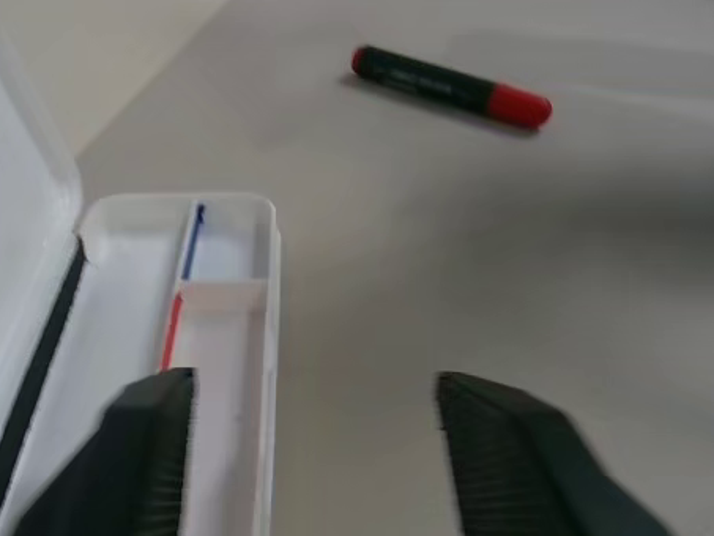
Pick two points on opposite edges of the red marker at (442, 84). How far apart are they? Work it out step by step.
Actual span ≈ 13.4 cm
Endpoints: (354, 58), (549, 116)
Apparent span = √((549 - 354)² + (116 - 58)²) = 203 px
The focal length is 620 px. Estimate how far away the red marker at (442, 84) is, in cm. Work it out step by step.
Depth = focal length · actual span / apparent span = 620 · 13.4 / 203 = 40.9 cm
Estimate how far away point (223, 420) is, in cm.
24.7
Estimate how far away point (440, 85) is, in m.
0.40
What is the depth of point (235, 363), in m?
0.27
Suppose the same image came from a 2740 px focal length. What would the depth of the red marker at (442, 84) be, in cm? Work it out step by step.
Depth = focal length · actual span / apparent span = 2740 · 13.4 / 203 = 180.9 cm
